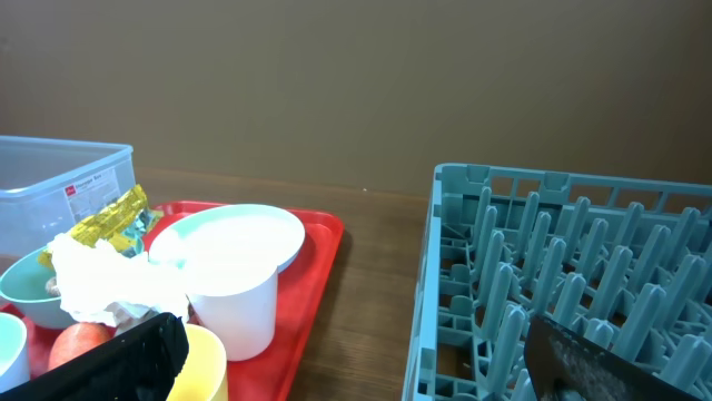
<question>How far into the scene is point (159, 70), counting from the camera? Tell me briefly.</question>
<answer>In camera coordinates, point (159, 70) has a depth of 64.5 centimetres.</answer>
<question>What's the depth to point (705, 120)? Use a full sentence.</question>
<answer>From the look of it, point (705, 120) is 49.3 centimetres from the camera.</answer>
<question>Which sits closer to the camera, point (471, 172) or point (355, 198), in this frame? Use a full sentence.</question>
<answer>Between point (355, 198) and point (471, 172), the nearer to the camera turns out to be point (471, 172).</answer>
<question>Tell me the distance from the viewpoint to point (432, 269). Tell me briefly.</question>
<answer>The depth at point (432, 269) is 26.9 centimetres.</answer>
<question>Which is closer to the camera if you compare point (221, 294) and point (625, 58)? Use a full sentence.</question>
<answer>Looking at point (221, 294) and point (625, 58), the camera sits closer to point (221, 294).</answer>
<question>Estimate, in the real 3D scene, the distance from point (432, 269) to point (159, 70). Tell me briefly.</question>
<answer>The distance of point (432, 269) from point (159, 70) is about 62.2 centimetres.</answer>
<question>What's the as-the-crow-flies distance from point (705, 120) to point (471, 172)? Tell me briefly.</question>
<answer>The straight-line distance between point (705, 120) and point (471, 172) is 33.8 centimetres.</answer>
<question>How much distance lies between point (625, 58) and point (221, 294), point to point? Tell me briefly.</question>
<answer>The distance separating point (625, 58) and point (221, 294) is roughly 57.7 centimetres.</answer>
